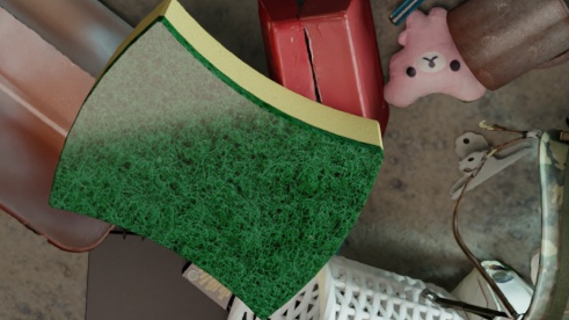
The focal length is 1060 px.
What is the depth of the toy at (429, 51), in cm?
102.4
